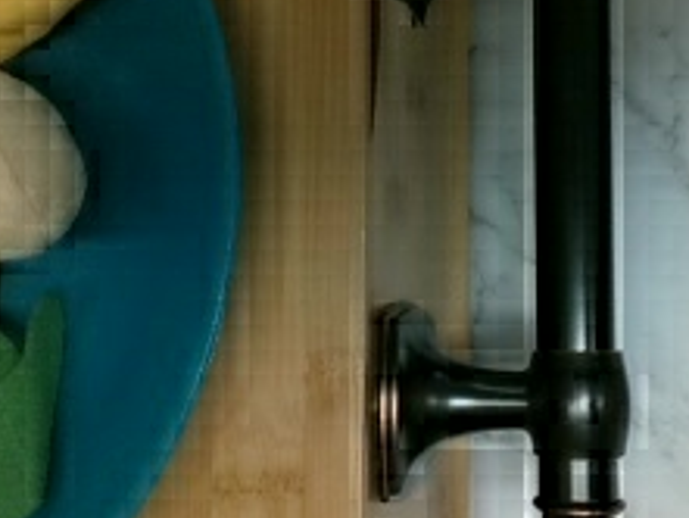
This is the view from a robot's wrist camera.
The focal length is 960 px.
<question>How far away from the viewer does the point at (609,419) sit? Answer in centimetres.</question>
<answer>24.4 centimetres.</answer>
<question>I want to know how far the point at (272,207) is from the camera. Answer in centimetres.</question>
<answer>23.3 centimetres.</answer>
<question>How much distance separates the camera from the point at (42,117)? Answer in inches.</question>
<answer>8.4 inches.</answer>
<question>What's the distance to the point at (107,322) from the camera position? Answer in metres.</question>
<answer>0.238 metres.</answer>
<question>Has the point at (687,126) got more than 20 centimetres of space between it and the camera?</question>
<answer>Yes.</answer>
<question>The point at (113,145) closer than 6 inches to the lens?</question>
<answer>No.</answer>
